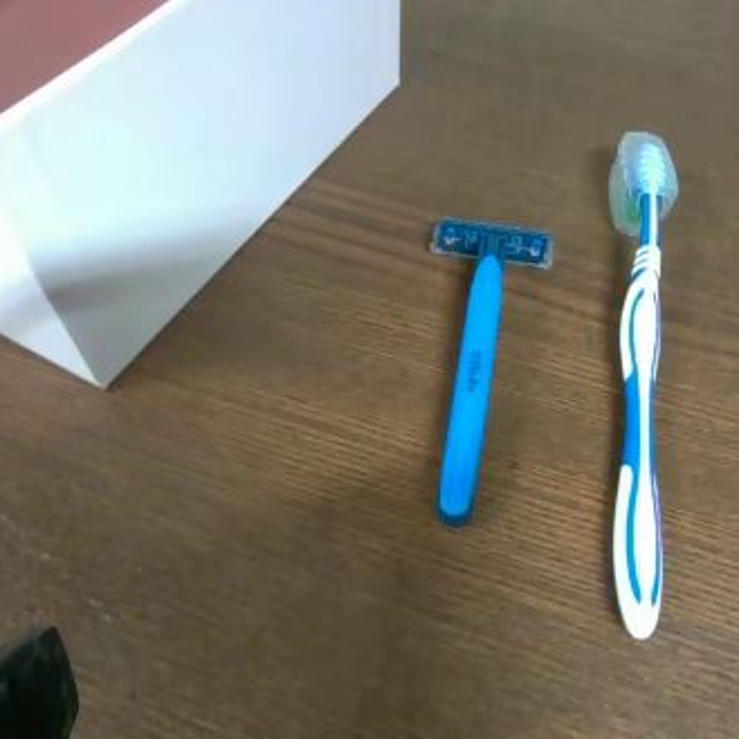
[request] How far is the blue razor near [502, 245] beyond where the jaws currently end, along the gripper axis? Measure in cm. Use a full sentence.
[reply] The forward offset of the blue razor near [502, 245] from the gripper's fingertips along the approach axis is 18.9 centimetres.
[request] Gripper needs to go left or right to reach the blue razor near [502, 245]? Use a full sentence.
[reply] Relative to the end effector, the blue razor near [502, 245] falls on the right.
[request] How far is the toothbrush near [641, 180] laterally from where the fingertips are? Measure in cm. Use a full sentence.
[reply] I need to move sideways to line up with the toothbrush near [641, 180], and the move is 7.8 centimetres right.
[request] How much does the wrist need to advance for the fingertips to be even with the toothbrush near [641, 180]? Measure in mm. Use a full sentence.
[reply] Ignoring sideways offset, the toothbrush near [641, 180] is ahead of the fingertips along the gripper's pointing direction by 201 millimetres.
